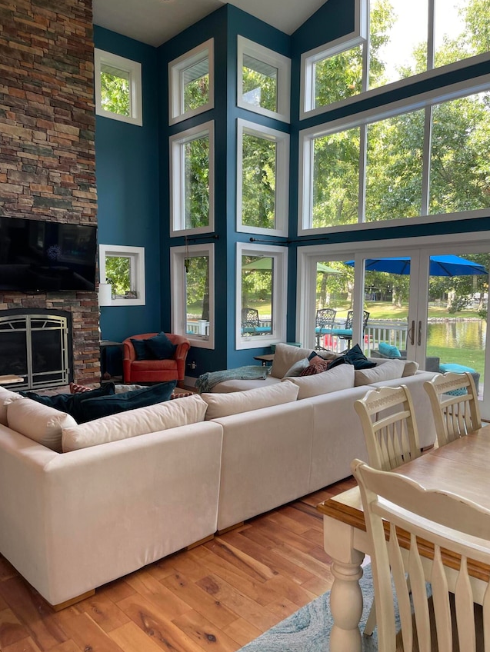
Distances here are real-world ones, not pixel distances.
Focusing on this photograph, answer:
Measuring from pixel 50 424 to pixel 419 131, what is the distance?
5.41 m

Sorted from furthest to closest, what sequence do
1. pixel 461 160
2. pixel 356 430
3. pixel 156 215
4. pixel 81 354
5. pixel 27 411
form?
pixel 156 215, pixel 81 354, pixel 461 160, pixel 356 430, pixel 27 411

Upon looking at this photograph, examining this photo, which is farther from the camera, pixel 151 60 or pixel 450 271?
pixel 151 60

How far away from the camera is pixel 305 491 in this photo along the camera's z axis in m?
3.17

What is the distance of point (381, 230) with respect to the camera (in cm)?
610

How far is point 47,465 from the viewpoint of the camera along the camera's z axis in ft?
6.49

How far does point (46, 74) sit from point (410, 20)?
448 cm

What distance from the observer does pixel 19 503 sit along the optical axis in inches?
84.3

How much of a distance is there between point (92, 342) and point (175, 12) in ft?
15.4

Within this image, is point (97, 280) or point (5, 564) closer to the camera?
point (5, 564)

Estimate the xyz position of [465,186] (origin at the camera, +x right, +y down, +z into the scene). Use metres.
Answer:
(2.48, -1.57, 5.36)

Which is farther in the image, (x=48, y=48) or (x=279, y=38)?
(x=279, y=38)

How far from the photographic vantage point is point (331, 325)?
698cm

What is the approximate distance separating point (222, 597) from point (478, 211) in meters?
4.66

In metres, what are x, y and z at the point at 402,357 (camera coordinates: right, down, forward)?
(1.99, 0.40, 6.00)

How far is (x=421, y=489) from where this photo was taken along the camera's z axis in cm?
103

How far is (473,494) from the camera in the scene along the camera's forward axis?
1532 mm

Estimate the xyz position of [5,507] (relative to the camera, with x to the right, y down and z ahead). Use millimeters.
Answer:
(-1152, 870, 2289)

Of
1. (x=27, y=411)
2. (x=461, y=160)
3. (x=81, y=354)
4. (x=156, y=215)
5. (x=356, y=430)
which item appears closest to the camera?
(x=27, y=411)

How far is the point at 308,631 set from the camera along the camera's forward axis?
1978mm

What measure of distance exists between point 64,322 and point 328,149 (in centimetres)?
438

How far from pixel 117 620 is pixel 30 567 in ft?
1.50

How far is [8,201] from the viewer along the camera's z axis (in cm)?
561
